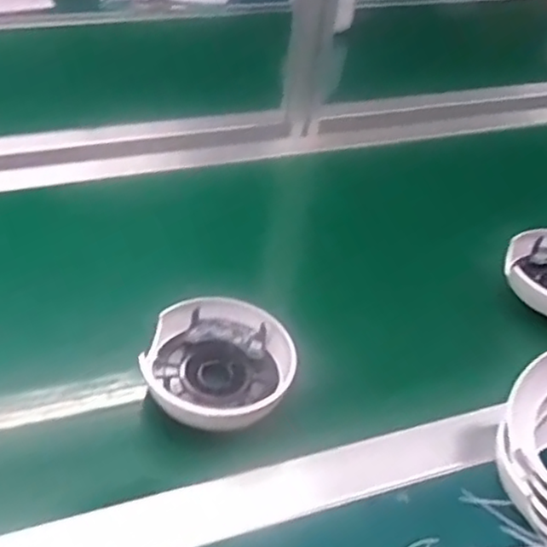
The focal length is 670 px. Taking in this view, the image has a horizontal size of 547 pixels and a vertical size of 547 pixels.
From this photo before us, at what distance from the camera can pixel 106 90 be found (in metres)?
1.325

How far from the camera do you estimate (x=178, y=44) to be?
49.22 inches

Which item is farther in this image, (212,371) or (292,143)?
(292,143)

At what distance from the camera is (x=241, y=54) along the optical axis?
48.26 inches

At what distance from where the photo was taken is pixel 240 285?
3.359 feet

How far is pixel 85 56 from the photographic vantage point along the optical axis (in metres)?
1.285

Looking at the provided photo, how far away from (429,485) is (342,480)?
0.218 feet

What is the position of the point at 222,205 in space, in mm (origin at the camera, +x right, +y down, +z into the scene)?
(-77, -102, 984)

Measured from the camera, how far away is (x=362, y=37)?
5.294ft

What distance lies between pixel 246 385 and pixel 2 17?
95.2 cm

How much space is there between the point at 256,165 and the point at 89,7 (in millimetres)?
543

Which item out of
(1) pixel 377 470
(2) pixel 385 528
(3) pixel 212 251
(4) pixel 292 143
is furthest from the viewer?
(3) pixel 212 251

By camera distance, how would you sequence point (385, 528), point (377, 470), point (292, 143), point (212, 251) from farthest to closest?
1. point (212, 251)
2. point (292, 143)
3. point (377, 470)
4. point (385, 528)

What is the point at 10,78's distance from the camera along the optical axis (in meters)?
1.286

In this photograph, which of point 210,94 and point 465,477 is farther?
point 210,94

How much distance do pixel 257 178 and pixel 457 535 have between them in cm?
56.7

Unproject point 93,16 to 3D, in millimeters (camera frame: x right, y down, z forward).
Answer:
(-341, -486, 1195)

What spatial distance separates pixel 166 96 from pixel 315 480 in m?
0.975

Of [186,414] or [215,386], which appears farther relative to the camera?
[215,386]

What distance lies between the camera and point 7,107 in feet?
4.336

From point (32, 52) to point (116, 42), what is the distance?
0.172 m

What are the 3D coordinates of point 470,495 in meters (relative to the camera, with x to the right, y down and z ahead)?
(0.134, 0.152, 0.500)

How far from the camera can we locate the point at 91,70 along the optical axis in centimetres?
129.9
